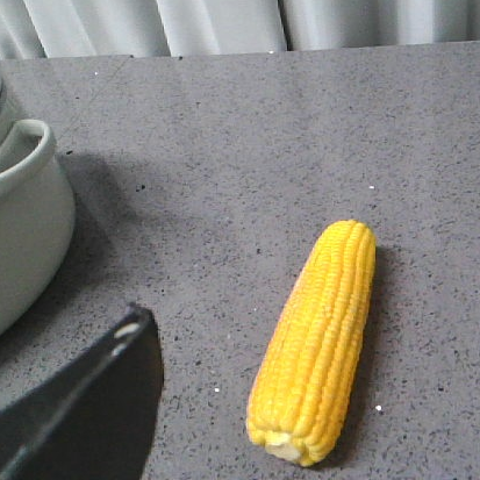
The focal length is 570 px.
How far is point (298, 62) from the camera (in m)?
0.65
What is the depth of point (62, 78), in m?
0.70
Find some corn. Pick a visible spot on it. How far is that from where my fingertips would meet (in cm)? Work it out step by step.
Where the fingertips would meet: pixel (320, 343), depth ≈ 11.7 cm
Corn: pixel (298, 401), depth ≈ 28.0 cm
Forward = object depth − fingertip depth = 28.0 − 11.7 = 16.3 cm
Right of the fingertips ≈ -1.0 cm
Down from the fingertips ≈ 7.2 cm
Total distance = √(forward² + right² + down²) = √(16.3² + (-1.0)² + 7.2²) = 17.8 cm
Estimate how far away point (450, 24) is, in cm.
64.4
